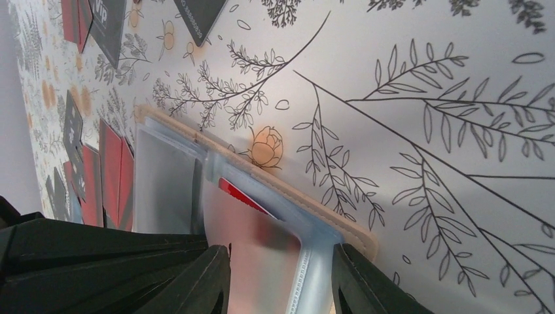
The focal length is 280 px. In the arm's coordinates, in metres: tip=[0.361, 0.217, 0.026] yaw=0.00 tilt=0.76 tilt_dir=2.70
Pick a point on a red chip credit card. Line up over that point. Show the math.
Red chip credit card: at (230, 189)
Going straight down, the gripper lands at: (303, 248)
Gap right in the image ≈ -0.041 m
Gap up in the image ≈ 0.016 m
Image right, in the arm's axes = (cos(yaw), sin(yaw)) = (cos(0.00), sin(0.00)) = (1.000, 0.000)
Image up, in the arm's axes = (-sin(yaw), cos(yaw)) = (0.000, 1.000)
Move = gap right · image right + gap up · image up = -0.041 · (1.000, 0.000) + 0.016 · (0.000, 1.000) = (-0.041, 0.016) m
Goal = tip + move = (0.361, 0.217) + (-0.041, 0.016) = (0.320, 0.233) m
Length of the move = √((-0.041)² + 0.016²) = 0.044 m
Lined up before the move (within 0.02 m)? 0.044 ≥ 0.02, so no
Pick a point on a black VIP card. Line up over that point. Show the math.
Black VIP card: at (195, 16)
Going straight down, the gripper lands at: (303, 248)
Gap right in the image ≈ -0.068 m
Gap up in the image ≈ 0.098 m
Image right, in the arm's axes = (cos(yaw), sin(yaw)) = (cos(0.00), sin(0.00)) = (1.000, 0.000)
Image up, in the arm's axes = (-sin(yaw), cos(yaw)) = (0.000, 1.000)
Move = gap right · image right + gap up · image up = -0.068 · (1.000, 0.000) + 0.098 · (0.000, 1.000) = (-0.068, 0.098) m
Goal = tip + move = (0.361, 0.217) + (-0.068, 0.098) = (0.293, 0.315) m
Length of the move = √((-0.068)² + 0.098²) = 0.119 m
Lined up before the move (within 0.02 m)? 0.119 ≥ 0.02, so no
